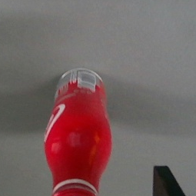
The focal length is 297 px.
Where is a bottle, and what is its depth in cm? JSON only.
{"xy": [78, 147], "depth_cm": 19.0}
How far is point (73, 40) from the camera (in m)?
0.307
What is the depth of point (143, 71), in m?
0.317
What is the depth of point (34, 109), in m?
0.331
